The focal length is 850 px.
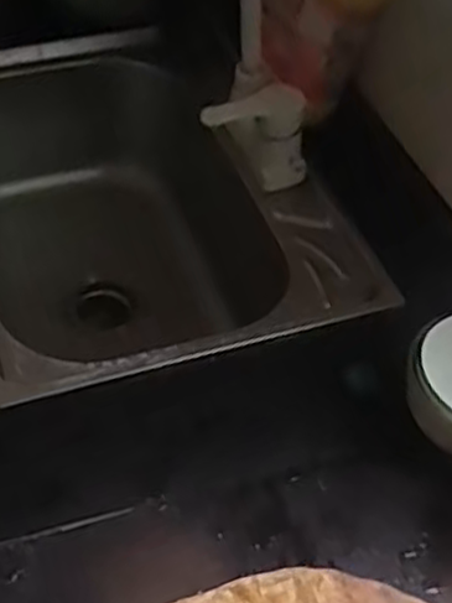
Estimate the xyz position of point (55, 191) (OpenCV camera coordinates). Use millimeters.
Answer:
(-217, -136, 1102)

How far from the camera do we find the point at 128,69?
111.3cm

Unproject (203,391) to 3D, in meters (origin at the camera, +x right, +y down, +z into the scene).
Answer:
(-0.020, 0.084, 0.781)

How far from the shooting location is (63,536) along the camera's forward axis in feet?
2.068

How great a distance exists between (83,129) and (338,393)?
59.7 centimetres

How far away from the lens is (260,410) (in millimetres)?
778

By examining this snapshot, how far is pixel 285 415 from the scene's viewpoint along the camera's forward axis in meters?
0.766

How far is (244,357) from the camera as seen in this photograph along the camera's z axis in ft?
2.591

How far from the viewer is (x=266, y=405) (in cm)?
77.9

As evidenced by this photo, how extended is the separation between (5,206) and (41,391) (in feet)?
1.436

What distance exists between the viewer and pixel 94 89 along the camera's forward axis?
3.688 ft

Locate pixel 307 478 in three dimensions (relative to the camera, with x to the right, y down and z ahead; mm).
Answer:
(70, 151, 714)

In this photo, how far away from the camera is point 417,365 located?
0.717 meters

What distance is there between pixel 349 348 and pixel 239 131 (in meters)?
0.262

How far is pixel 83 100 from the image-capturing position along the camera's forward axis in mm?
1136
